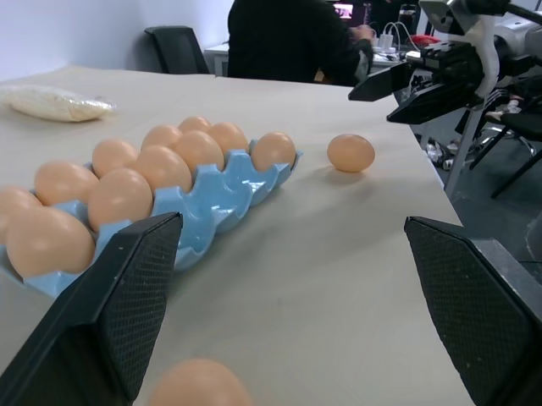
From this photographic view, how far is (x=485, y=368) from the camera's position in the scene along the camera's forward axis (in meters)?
0.066

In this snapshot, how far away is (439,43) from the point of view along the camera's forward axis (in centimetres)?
31.3

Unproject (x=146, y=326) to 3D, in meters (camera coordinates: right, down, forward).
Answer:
(-0.028, 0.028, 0.074)

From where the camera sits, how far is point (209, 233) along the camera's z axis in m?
0.213

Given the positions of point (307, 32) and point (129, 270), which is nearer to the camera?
point (129, 270)

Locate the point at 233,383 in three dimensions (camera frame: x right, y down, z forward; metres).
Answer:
(-0.014, 0.070, 0.129)

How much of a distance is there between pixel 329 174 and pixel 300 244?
13.0 cm

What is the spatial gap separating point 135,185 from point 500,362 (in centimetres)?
20.8

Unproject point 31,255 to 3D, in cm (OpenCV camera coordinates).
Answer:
(-12.5, 2.7, 17.5)

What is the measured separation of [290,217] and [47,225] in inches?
6.66

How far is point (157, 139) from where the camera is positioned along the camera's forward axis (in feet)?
0.976

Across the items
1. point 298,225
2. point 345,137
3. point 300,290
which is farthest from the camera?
point 345,137

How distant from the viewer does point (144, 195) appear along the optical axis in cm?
21.8

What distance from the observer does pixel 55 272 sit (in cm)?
16.6

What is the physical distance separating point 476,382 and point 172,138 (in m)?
0.286

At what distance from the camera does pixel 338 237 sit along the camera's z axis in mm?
255

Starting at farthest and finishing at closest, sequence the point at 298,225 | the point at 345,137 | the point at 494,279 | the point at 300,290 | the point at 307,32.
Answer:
the point at 307,32 → the point at 345,137 → the point at 298,225 → the point at 300,290 → the point at 494,279

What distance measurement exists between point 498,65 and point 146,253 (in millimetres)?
338

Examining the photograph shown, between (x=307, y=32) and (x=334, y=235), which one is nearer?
(x=334, y=235)

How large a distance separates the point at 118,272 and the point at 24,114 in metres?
0.593

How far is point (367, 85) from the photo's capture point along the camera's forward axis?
13.96 inches

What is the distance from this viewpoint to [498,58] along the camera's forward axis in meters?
0.303

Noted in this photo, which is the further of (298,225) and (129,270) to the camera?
(298,225)
